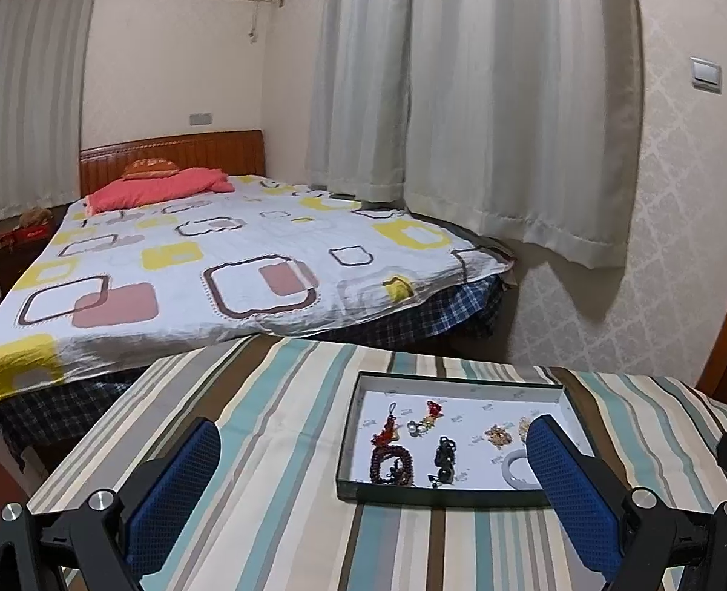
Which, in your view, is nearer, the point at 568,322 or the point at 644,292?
the point at 644,292

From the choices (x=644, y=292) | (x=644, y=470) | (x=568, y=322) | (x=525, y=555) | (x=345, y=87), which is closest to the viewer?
(x=525, y=555)

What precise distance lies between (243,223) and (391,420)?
1.05m

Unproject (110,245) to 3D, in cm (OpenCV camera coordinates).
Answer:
(-86.5, -18.3, 105.8)

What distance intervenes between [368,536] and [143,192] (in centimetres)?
214.7

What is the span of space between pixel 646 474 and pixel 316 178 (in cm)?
187.3

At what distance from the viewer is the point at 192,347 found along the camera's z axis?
659 millimetres

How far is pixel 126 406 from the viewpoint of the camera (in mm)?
474

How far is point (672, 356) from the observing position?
77.1 cm

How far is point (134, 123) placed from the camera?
6.743ft

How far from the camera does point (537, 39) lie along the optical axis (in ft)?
2.73

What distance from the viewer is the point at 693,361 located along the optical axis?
71.4cm

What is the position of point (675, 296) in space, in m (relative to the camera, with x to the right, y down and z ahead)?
(0.839, -0.012, 0.745)

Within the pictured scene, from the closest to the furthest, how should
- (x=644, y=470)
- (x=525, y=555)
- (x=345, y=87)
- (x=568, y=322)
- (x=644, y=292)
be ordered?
(x=525, y=555) → (x=644, y=470) → (x=644, y=292) → (x=568, y=322) → (x=345, y=87)

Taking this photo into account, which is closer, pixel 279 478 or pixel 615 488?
pixel 615 488

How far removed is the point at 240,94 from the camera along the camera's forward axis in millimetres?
2457

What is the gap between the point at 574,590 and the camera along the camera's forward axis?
242 mm

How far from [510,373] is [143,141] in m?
2.64

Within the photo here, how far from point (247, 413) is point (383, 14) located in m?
1.53

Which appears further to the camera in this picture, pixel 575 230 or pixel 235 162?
pixel 235 162

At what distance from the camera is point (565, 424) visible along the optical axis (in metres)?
0.48

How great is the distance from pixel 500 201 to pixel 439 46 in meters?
0.60

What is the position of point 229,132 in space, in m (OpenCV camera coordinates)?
(-1.004, -1.222, 2.480)
